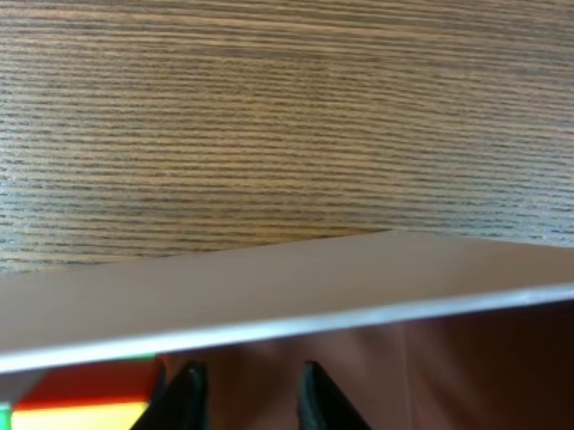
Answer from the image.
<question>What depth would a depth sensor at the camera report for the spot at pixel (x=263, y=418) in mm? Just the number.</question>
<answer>137</answer>
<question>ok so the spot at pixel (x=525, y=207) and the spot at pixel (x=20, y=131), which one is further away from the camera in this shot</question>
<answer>spot at pixel (x=525, y=207)</answer>
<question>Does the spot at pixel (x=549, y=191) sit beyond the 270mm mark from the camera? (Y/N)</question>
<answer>N</answer>
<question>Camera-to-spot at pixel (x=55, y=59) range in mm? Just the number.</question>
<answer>129</answer>
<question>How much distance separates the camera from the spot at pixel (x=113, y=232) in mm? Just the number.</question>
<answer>131</answer>
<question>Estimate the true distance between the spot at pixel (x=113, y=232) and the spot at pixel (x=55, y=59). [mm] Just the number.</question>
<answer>53</answer>
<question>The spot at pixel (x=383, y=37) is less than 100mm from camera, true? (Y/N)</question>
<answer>N</answer>
